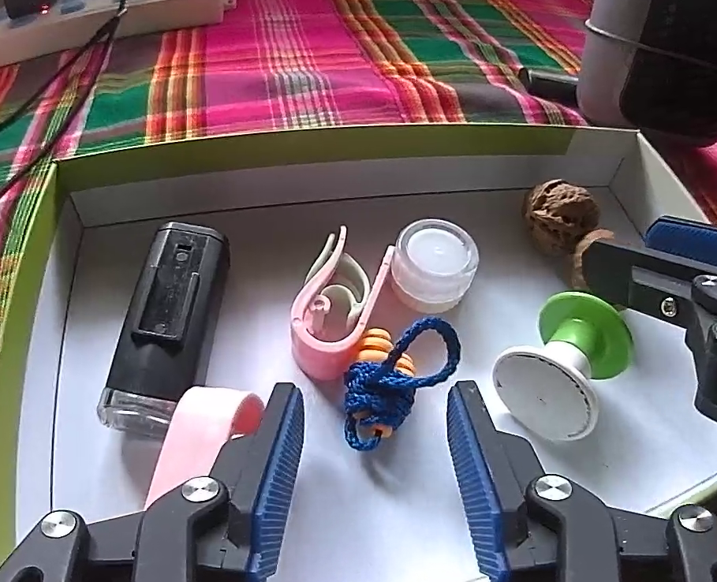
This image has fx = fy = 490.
* **range to point 97,389:** 0.133 metres.
* **true distance point 712,436 to the tray at 59,367:** 0.228 metres.
* **farther target (point 241,188, point 181,430):** Point 241,188.
* **the tray at 59,367 z-depth:** 0.135 metres.
